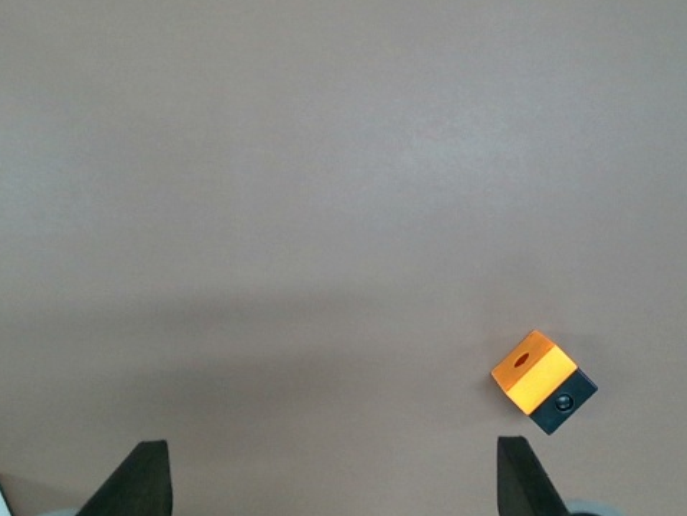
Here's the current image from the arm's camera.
Between the spot at [36, 508] and the spot at [109, 489], the greater distance from the camera belongs to the spot at [36, 508].
Seen from the camera, the spot at [671, 22] lies at a depth of 58 cm.
The depth of the spot at [581, 335] is 62 cm.
The range from the camera to the spot at [85, 141] is 63 cm.
The spot at [424, 360] is at a depth of 64 cm.
